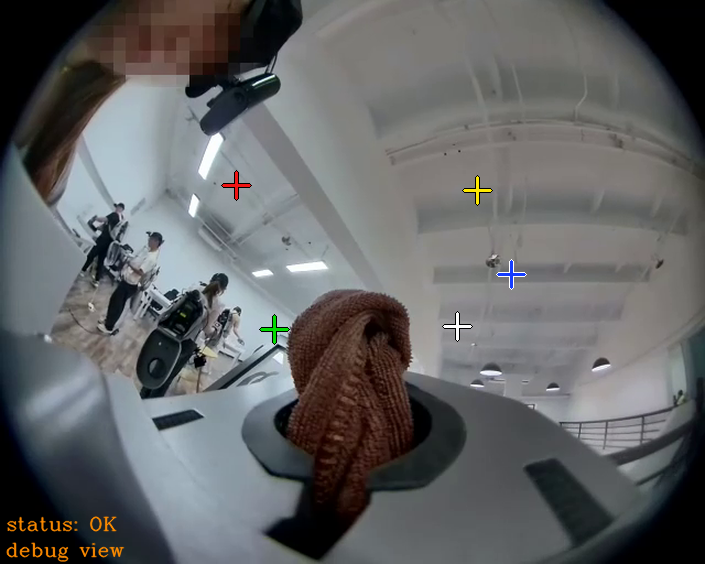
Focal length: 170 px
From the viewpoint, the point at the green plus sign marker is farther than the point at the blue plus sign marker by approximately 4.39 metres.
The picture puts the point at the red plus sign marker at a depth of 3.06 metres.
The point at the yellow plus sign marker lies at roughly 1.80 metres from the camera.
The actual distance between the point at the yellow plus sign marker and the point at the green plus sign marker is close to 8.22 metres.
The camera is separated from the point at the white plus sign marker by 4.49 metres.
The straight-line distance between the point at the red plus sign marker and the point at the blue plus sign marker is 6.32 metres.
